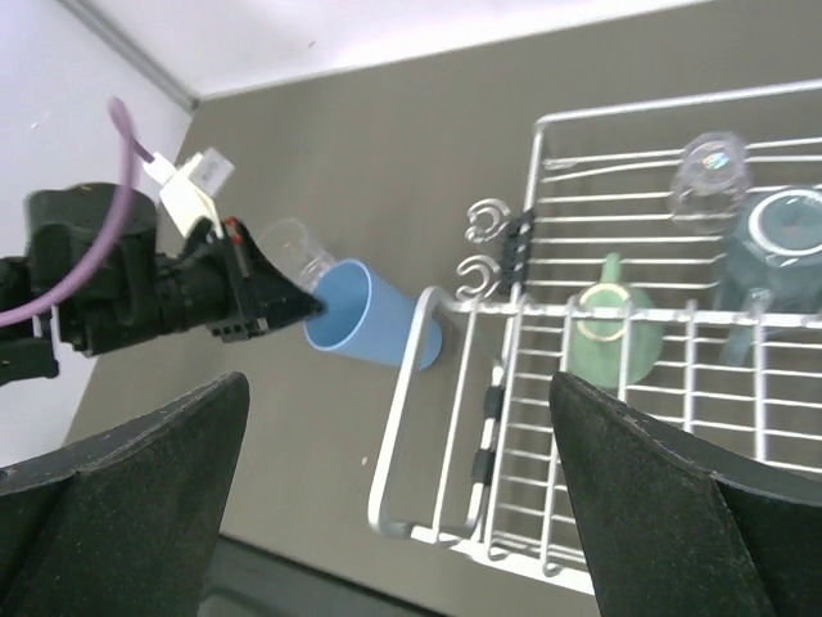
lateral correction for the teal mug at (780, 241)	right
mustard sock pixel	no mustard sock visible
